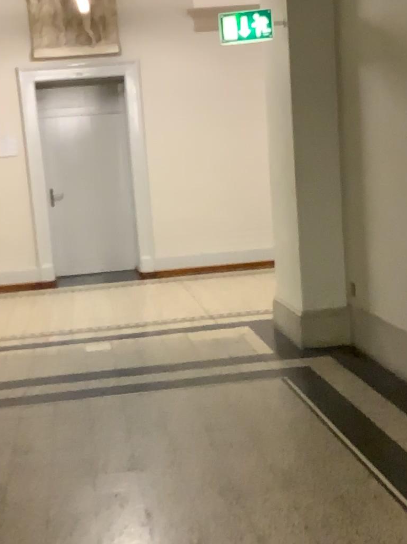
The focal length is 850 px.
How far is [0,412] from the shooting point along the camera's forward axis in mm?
4804

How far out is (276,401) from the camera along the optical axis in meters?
4.74

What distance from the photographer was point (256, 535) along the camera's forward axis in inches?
125

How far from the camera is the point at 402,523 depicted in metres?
3.20

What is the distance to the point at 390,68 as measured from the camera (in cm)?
476

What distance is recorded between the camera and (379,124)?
4.95 m

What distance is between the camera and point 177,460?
156 inches

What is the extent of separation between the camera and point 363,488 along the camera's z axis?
353 cm

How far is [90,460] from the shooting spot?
13.2 feet
